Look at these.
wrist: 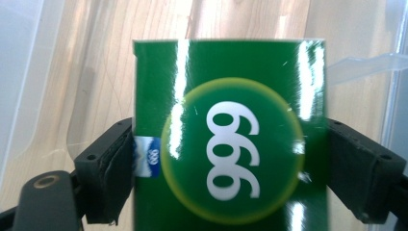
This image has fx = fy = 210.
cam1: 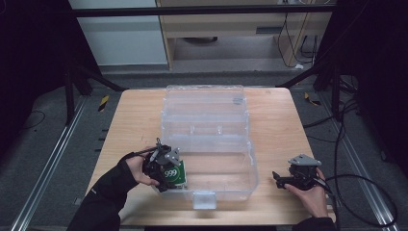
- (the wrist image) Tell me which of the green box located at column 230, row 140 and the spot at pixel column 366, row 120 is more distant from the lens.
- The spot at pixel column 366, row 120
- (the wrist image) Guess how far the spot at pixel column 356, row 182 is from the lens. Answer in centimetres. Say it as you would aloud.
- Seven centimetres
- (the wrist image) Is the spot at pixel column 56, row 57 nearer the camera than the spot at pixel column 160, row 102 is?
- No
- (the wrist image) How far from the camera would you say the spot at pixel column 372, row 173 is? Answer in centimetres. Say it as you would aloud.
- Six centimetres
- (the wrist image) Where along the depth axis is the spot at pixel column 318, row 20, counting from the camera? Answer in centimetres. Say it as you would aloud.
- Seventeen centimetres
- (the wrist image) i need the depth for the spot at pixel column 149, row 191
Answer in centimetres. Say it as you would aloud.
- Seven centimetres
